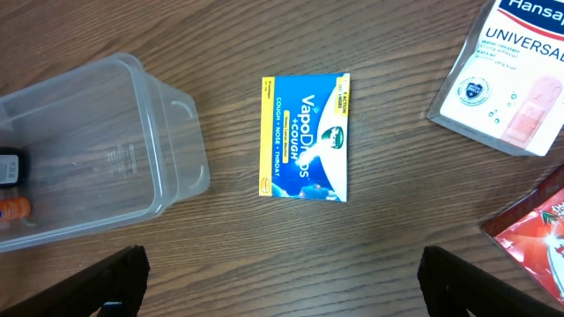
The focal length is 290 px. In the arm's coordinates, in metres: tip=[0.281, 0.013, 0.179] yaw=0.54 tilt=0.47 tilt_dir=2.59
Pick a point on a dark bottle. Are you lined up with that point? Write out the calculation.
Dark bottle: at (14, 166)
Where the gripper would land: (322, 194)
Error right in the image ≈ -0.390 m
Error up in the image ≈ 0.017 m
Image right, in the arm's axes = (cos(yaw), sin(yaw)) = (cos(0.54), sin(0.54)) = (0.858, 0.514)
Image up, in the arm's axes = (-sin(yaw), cos(yaw)) = (-0.514, 0.858)
Move = error right * image right + error up * image up = -0.390 * (0.858, 0.514) + 0.017 * (-0.514, 0.858) = (-0.343, -0.186) m
New position = tip + move = (0.281, 0.013) + (-0.343, -0.186) = (-0.062, -0.173) m
Length of the move = sqrt((-0.343)^2 + (-0.186)^2) = 0.390 m
Lined up (within 0.02 m)? 0.390 >= 0.02, so no
